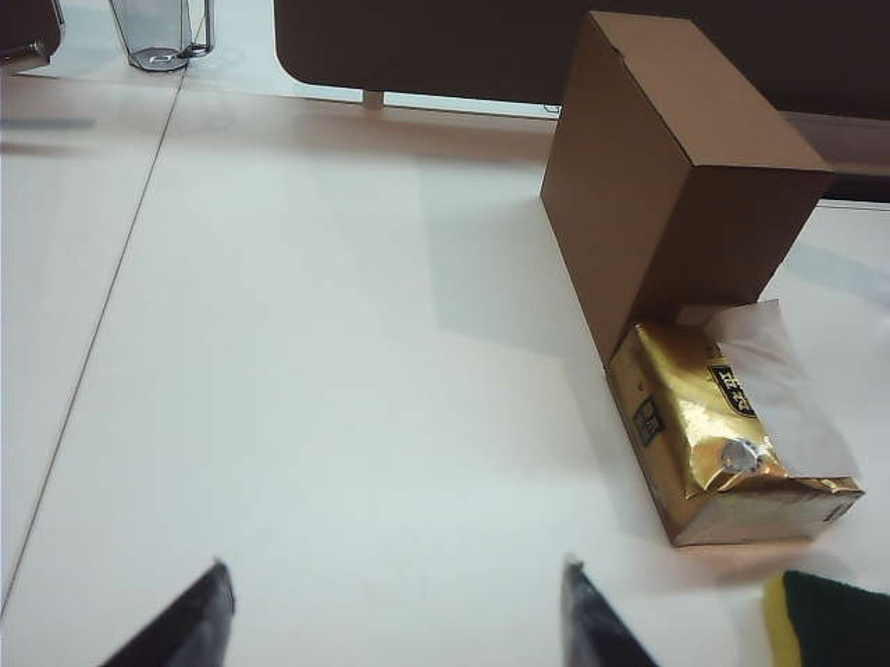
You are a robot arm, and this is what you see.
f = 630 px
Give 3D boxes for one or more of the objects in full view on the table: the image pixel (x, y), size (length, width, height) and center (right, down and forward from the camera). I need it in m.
gold tissue pack: [714, 474], [0.129, 0.101, 0.066], [0.174, 0.062, 0.403] m

